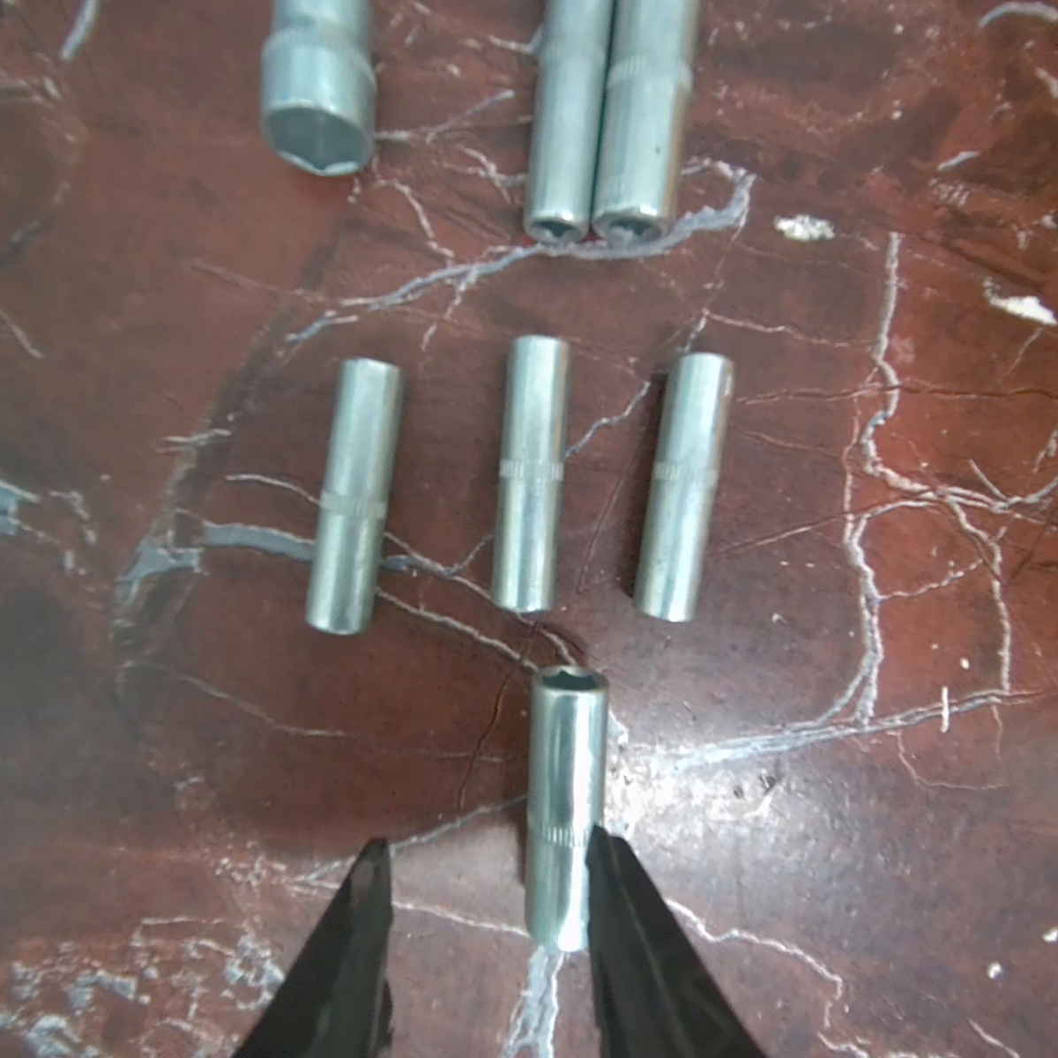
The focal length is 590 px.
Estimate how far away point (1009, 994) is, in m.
0.136
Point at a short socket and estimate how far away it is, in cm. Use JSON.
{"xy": [568, 692], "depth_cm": 10.9}
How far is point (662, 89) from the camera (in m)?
0.099
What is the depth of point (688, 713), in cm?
12.4
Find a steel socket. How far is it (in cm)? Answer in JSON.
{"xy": [650, 82], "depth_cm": 9.9}
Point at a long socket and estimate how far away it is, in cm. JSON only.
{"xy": [368, 394], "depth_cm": 10.2}
